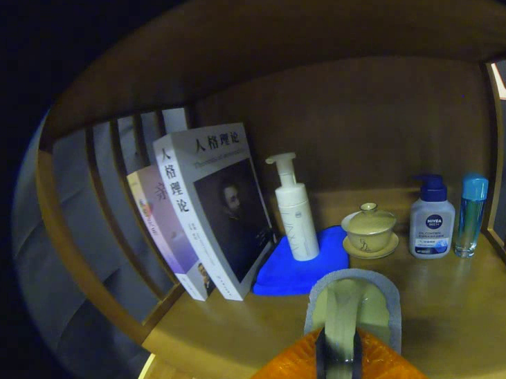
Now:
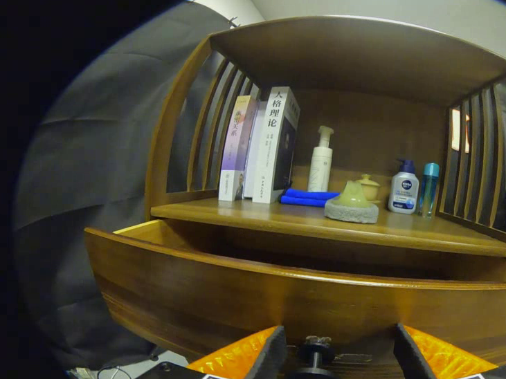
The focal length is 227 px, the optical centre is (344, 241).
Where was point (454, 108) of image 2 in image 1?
[493, 65]
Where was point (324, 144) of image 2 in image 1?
[288, 182]
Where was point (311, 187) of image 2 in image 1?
[294, 249]
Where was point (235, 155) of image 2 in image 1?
[173, 257]
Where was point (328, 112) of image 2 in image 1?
[286, 108]
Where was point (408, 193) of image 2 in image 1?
[438, 233]
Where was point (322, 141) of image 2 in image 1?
[283, 177]
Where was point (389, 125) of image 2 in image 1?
[391, 105]
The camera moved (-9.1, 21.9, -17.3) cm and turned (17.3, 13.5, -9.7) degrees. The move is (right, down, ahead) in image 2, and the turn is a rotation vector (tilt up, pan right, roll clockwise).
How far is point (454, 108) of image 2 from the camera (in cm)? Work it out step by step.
In image 1: (493, 65)
Lens distortion: too large to triangulate
Estimated depth ≈ 46.6 cm
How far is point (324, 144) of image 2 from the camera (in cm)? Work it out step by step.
In image 1: (288, 182)
Lens distortion: too large to triangulate
Estimated depth ≈ 45.7 cm
